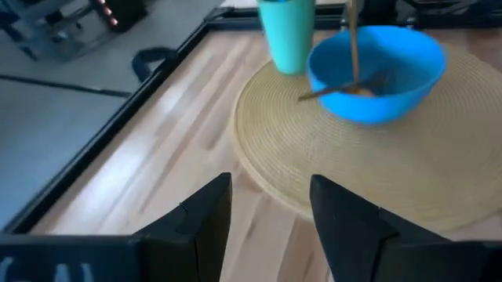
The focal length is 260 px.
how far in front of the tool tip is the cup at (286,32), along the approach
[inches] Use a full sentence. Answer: To be level with the cup at (286,32), the gripper must still advance 11.6 in.
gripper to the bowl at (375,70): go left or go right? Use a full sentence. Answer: With respect to the fingers, the bowl at (375,70) is located on the right.
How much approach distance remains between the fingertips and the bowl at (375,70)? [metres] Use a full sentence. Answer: Along the tool axis, the bowl at (375,70) sits beyond the tool tip by 0.265 m.
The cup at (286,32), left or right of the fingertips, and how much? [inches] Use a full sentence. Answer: To line the gripper up with the cup at (286,32), it needs to move 1.5 in to the right.
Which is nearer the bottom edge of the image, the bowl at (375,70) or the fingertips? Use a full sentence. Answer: The fingertips are nearer the bottom of the image than the bowl at (375,70).
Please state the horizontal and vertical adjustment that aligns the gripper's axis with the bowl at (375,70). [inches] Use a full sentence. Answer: The alignment correction needed for the bowl at (375,70) in the gripper frame is 6.2 in to the right and 1.2 in up.
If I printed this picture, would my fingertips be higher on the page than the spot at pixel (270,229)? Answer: Yes.
